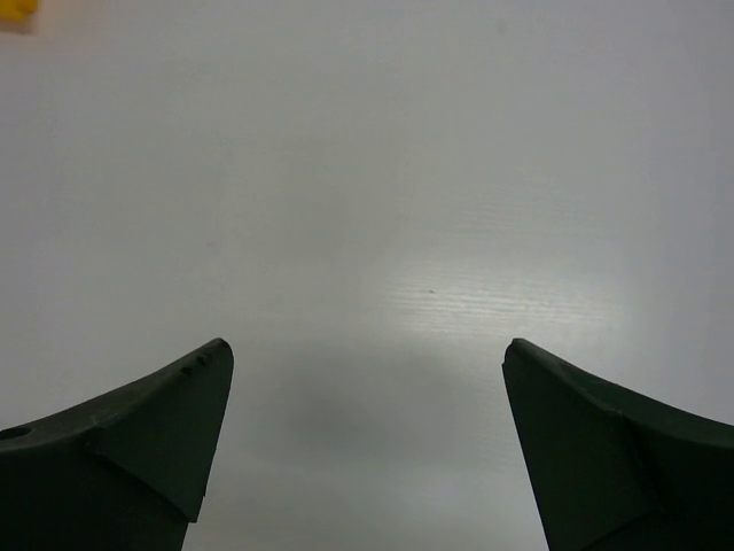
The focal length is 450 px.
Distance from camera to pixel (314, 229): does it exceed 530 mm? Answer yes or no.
No
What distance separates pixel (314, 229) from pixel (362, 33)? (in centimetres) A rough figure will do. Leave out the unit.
19
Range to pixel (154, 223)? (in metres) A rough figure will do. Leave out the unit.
0.41
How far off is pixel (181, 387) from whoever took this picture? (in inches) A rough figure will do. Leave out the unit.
4
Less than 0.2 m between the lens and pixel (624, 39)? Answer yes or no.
No
